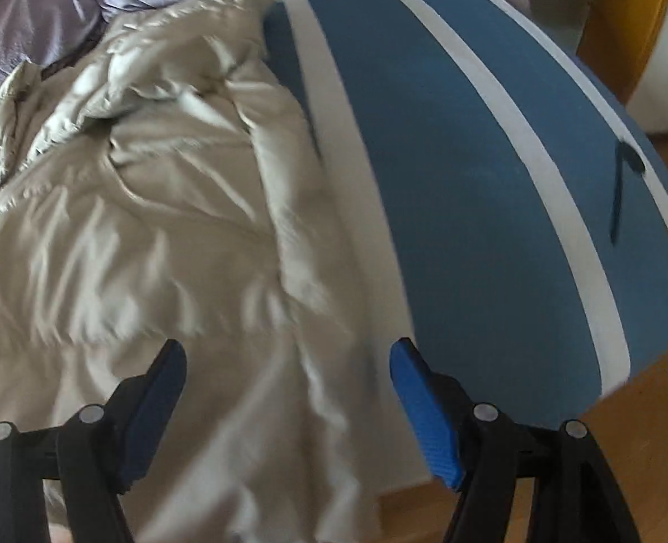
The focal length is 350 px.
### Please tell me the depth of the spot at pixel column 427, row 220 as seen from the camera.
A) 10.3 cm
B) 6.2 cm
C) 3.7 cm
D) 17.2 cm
D

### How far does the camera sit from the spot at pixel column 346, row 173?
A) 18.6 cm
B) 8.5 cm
A

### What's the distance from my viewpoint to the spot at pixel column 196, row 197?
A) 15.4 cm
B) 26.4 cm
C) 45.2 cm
A

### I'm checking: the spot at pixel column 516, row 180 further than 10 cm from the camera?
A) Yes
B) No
A

